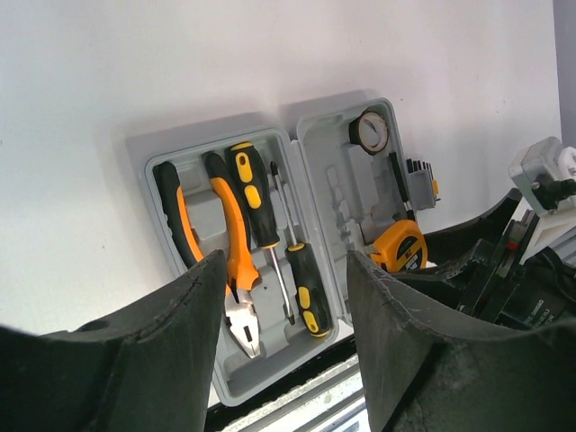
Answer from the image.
Which is more close to camera, point (214, 310) or point (49, 161)? Answer in a sentence.
=> Point (214, 310) is the nearer one.
Between point (313, 317) and point (408, 78), how far is it? Tell me briefly.
=> Roughly 283 millimetres.
distance camera point (102, 337)
Answer in a sentence.
=> The depth is 63 millimetres.
Is the camera closer to point (31, 64) than to point (408, 78)?
=> Yes.
Please tell me the depth of point (313, 317) as seen from the camera. Answer in a sentence.
=> The camera is 299 millimetres from point (313, 317).
How far is point (76, 276) from where the picture was taken? Tell me briefly.
=> Close to 230 millimetres.
From point (31, 64), how far is point (102, 337)? Tell me briefly.
=> Around 229 millimetres.
